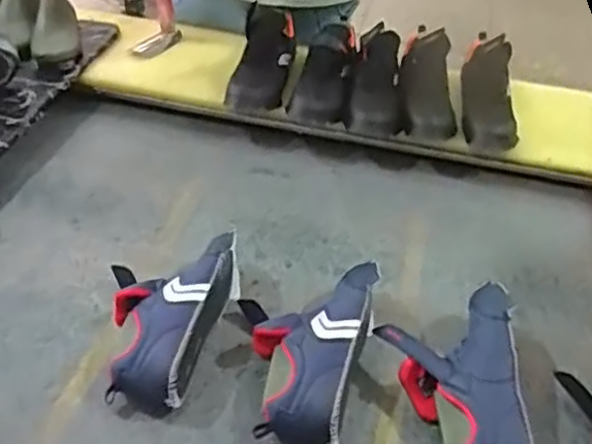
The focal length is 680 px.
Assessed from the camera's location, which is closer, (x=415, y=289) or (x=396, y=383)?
(x=396, y=383)

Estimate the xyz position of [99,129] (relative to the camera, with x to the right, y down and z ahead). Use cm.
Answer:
(-34.1, -16.1, 118.2)

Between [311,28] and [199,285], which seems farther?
[311,28]

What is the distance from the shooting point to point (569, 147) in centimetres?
118.6

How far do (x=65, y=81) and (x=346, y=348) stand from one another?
75.1 centimetres

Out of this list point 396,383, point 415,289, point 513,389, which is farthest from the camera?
point 415,289

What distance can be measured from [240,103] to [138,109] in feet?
0.651

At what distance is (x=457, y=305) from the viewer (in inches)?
36.98

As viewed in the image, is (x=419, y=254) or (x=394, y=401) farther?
(x=419, y=254)

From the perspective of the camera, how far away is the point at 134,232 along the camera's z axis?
3.257 ft

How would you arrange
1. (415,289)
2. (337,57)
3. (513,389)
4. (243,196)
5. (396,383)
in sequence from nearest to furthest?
(513,389)
(396,383)
(415,289)
(243,196)
(337,57)

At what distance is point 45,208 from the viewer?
1.015 meters

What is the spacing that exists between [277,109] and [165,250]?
0.346m

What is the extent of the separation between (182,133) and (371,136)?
12.85 inches

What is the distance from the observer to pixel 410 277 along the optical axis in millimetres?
985

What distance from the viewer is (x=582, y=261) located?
103.1cm

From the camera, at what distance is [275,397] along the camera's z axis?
2.387 feet

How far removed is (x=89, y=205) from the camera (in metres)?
1.032

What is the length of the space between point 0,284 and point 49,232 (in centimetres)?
11.2

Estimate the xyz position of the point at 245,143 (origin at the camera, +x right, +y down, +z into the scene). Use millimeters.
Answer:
(-87, -136, 1179)

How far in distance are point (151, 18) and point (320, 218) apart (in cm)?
65.1

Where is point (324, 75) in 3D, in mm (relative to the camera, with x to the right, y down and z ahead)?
(51, -259, 1219)

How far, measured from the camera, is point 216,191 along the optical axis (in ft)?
3.552
